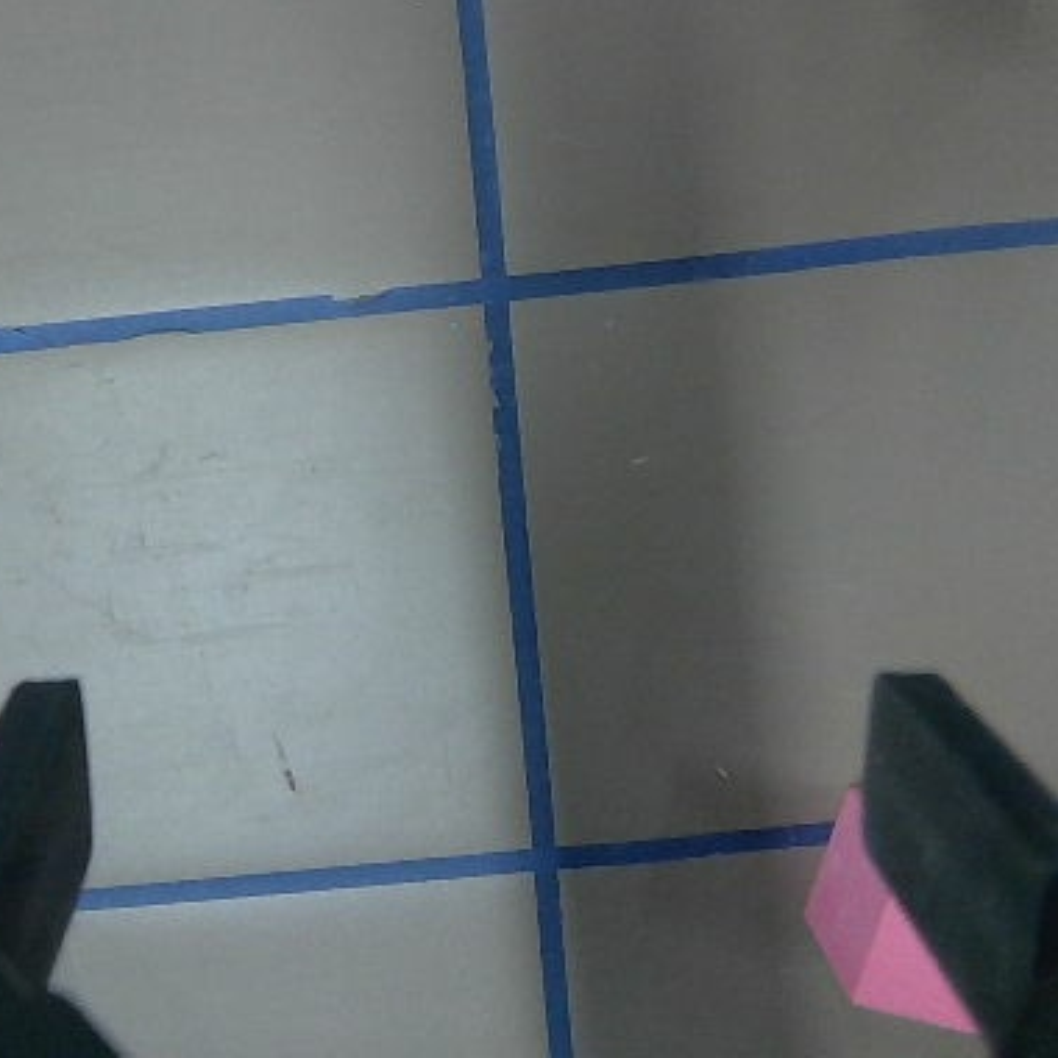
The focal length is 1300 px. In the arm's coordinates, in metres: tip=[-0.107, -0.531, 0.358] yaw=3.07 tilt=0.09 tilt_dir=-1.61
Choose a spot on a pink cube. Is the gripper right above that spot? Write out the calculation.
Pink cube: at (870, 939)
Spot straight below the gripper: (435, 379)
Gap right in the image ≈ 0.158 m
Gap up in the image ≈ -0.207 m
Image right, in the arm's axes = (cos(yaw), sin(yaw)) = (cos(3.07), sin(3.07)) = (-0.997, 0.072)
Image up, in the arm's axes = (-sin(yaw), cos(yaw)) = (-0.072, -0.997)
Move = gap right × image right + gap up × image up = 0.158 × (-0.997, 0.072) + (-0.207) × (-0.072, -0.997) = (-0.143, 0.218) m
New position = tip + move = (-0.107, -0.531) + (-0.143, 0.218) = (-0.250, -0.313) m
Distance to move = √((-0.143)² + 0.218²) = 0.261 m
Lined up (within 0.02 m)? 0.261 ≥ 0.02, so no
